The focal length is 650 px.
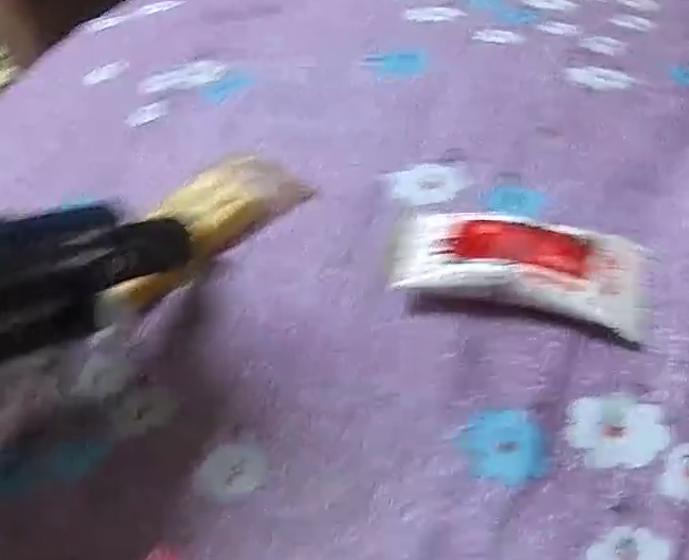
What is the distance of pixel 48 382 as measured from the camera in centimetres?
21.1

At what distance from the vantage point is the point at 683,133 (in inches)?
8.78

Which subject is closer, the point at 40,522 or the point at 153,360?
the point at 40,522

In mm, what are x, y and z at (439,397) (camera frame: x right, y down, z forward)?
(26, 31, 173)

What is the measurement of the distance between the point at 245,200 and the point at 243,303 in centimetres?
4.6

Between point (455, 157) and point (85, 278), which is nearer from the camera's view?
point (85, 278)

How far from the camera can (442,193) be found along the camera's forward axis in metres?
0.23

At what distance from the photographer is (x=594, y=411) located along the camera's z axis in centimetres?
15.9

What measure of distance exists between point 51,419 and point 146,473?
4.8cm

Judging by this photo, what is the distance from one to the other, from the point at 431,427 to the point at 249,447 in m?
0.05

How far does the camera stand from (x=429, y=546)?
14.4cm

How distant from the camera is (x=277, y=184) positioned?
0.25m

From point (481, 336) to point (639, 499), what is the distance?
65 millimetres

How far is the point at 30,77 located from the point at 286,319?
1.045ft

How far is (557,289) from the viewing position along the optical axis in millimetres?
175

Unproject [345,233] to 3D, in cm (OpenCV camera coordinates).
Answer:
(0.0, -1.6, 22.5)

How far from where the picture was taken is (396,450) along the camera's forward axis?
0.539 feet

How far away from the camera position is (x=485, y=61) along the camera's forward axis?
285mm

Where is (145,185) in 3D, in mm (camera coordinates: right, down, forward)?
(-86, -44, 277)

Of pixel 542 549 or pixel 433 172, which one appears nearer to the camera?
pixel 542 549

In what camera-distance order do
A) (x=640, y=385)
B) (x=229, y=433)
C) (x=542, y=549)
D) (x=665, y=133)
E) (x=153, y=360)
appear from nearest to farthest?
(x=542, y=549), (x=640, y=385), (x=229, y=433), (x=153, y=360), (x=665, y=133)

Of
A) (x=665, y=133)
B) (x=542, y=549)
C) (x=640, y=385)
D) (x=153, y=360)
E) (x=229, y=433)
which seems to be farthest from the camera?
(x=665, y=133)

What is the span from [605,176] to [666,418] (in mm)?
98
